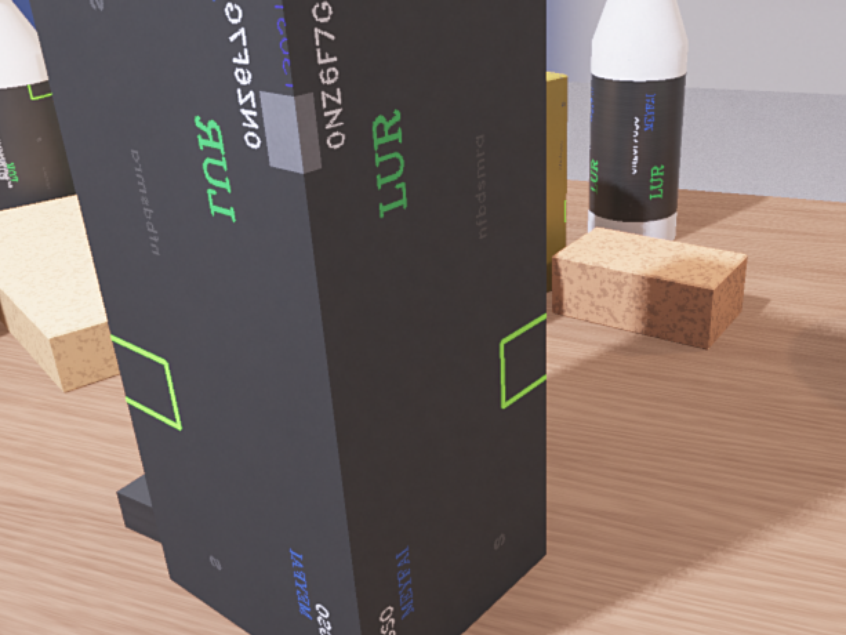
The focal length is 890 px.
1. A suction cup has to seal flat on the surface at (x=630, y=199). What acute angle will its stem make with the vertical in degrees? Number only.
90
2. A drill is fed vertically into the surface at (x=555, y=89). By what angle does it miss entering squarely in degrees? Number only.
90
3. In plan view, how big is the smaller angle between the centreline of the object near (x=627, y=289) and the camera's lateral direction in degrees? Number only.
37
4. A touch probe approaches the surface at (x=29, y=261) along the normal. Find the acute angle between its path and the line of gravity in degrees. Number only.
0
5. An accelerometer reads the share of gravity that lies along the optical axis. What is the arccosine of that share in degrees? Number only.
65
